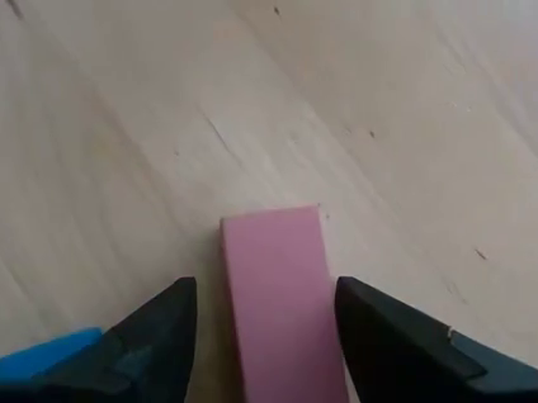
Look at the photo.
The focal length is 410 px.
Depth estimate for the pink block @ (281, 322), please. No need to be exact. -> 10 cm
